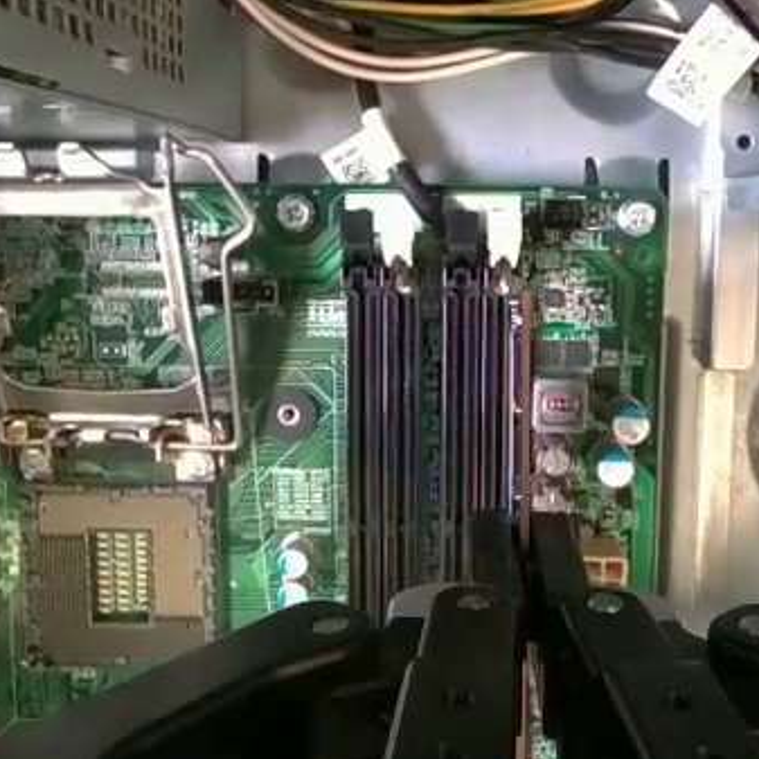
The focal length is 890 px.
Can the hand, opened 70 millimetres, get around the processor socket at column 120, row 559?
yes
